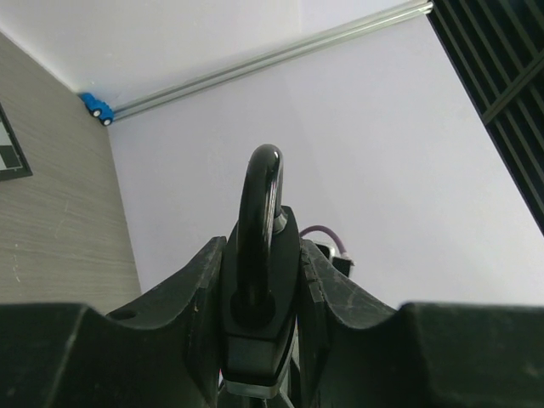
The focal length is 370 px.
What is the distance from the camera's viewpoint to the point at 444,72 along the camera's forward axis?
37.83 inches

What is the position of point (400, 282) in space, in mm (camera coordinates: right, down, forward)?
(293, 179, 837)

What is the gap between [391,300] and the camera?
82.9cm

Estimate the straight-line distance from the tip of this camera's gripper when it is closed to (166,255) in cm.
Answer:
80.5

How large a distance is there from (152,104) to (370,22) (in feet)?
2.08

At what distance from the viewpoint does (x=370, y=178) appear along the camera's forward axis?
90.6cm

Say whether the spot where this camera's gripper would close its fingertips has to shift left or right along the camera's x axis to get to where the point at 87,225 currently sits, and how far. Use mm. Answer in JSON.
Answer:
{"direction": "left", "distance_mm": 361}

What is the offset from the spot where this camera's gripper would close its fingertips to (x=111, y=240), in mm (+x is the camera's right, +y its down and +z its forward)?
(-349, 63, 655)

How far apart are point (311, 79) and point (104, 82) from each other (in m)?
0.53

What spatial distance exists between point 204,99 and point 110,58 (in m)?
0.26

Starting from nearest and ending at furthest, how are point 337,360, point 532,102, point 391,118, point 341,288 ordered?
point 337,360 < point 341,288 < point 391,118 < point 532,102

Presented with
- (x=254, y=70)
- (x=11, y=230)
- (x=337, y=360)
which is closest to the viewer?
(x=337, y=360)

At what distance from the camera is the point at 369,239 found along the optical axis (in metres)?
0.87

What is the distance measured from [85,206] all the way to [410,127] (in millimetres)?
779

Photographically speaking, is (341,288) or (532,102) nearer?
(341,288)

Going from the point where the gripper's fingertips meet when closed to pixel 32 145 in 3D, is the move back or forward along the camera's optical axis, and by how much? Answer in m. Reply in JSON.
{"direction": "forward", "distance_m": 0.481}

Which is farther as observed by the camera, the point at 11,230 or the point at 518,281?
the point at 518,281

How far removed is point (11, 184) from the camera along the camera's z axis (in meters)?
0.55

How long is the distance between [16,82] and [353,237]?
0.75 m

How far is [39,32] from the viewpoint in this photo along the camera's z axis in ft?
2.31

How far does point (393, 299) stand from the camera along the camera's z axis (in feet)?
2.72

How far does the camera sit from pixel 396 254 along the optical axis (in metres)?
0.85

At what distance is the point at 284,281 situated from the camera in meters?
0.12

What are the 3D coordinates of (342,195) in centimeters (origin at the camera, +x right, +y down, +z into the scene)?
(17.1, -2.2, 90.2)

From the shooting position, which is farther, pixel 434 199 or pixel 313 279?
pixel 434 199

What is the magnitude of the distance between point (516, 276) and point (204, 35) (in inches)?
35.48

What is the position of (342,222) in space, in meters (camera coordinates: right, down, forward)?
(0.168, 0.044, 0.885)
